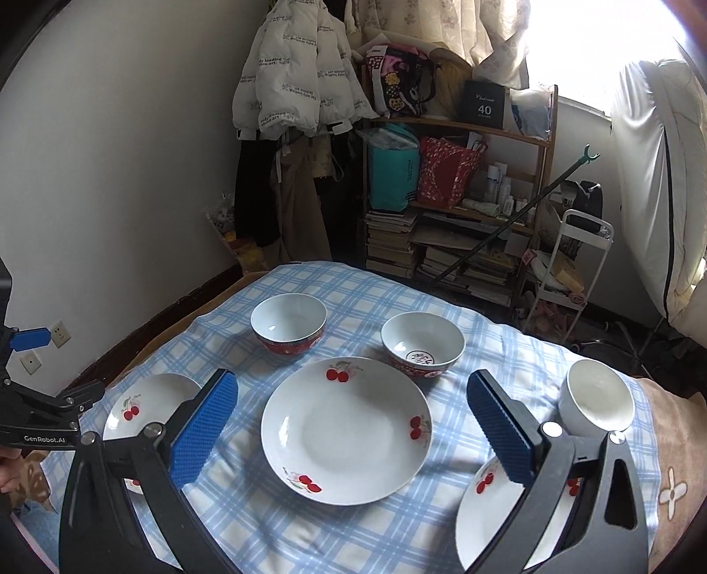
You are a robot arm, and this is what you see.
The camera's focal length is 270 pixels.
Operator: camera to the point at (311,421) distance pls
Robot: approx. 29.1 cm
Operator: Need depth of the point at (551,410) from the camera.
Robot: approx. 27.3 cm
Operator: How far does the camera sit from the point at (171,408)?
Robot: approx. 29.0 cm
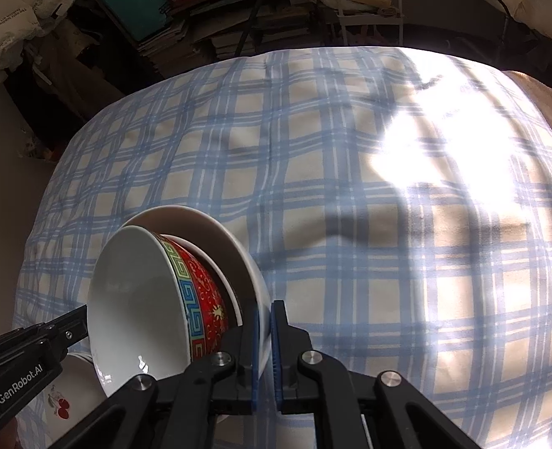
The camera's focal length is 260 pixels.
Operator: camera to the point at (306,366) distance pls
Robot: approx. 6.9 cm
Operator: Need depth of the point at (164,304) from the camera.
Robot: approx. 13.7 cm
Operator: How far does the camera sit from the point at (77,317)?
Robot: approx. 12.3 cm
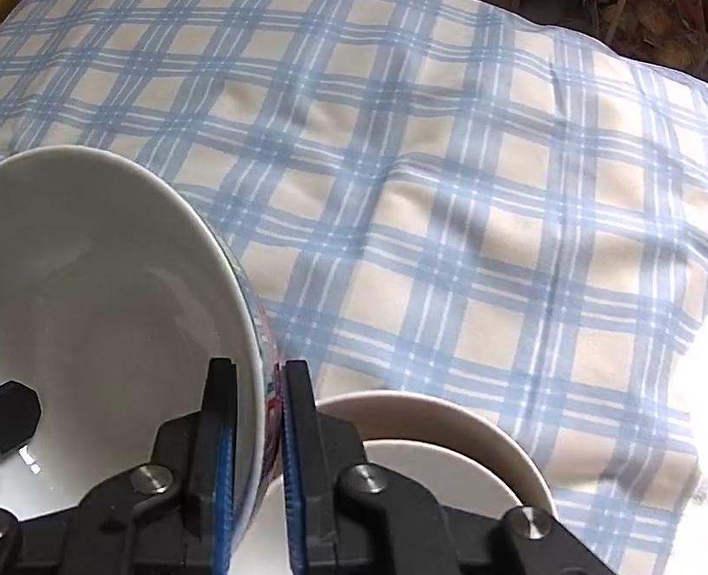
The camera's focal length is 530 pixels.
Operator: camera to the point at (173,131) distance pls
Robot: approx. 29.2 cm
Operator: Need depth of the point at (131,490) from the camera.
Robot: approx. 7.5 cm
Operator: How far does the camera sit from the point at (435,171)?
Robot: approx. 27.2 cm
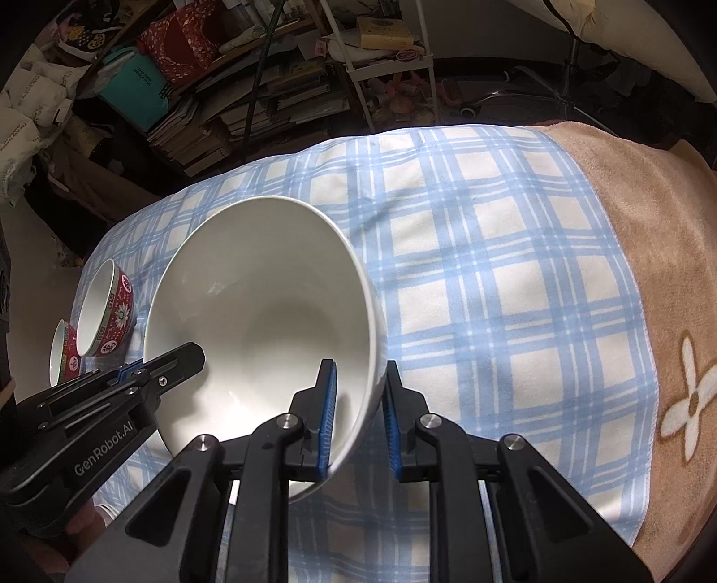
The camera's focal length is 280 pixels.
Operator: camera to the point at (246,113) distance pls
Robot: approx. 66.5 cm
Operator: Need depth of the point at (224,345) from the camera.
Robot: approx. 15.6 cm
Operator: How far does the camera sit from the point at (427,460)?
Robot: approx. 6.5 cm
